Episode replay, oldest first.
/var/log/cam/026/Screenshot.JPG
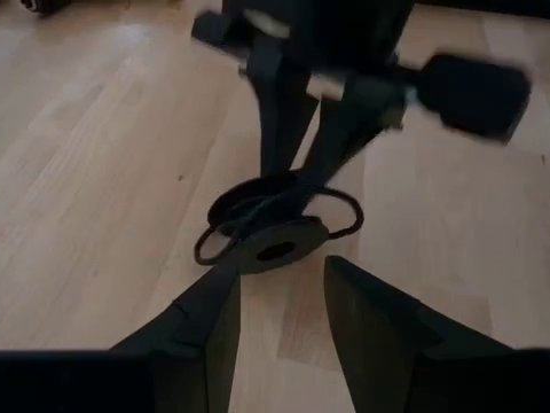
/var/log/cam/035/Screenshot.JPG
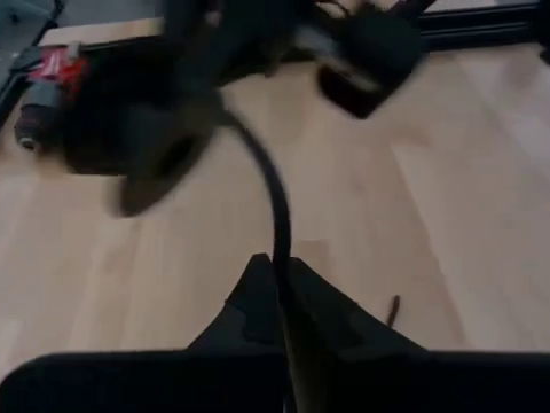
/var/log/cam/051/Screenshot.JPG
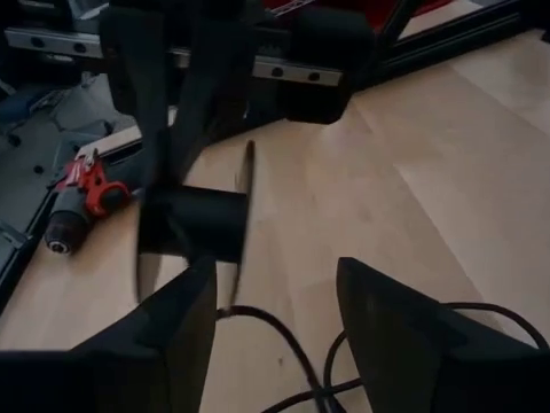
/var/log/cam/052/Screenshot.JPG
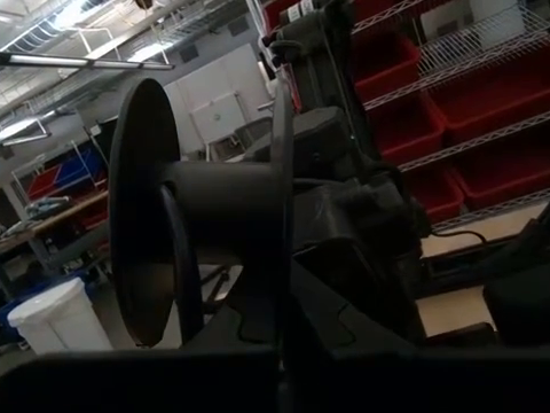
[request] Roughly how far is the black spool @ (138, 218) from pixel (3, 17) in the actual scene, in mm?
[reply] Close to 4833 millimetres.
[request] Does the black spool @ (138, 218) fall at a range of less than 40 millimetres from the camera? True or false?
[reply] False
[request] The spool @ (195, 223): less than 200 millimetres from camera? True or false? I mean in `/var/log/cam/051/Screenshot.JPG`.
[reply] True
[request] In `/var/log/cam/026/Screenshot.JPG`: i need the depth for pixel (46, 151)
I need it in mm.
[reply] Its depth is about 307 millimetres.
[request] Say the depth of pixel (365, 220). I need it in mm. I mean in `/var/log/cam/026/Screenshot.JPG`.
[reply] That's 286 millimetres.
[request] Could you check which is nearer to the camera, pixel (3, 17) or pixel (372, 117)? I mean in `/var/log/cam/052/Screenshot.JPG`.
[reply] Looks like pixel (372, 117).
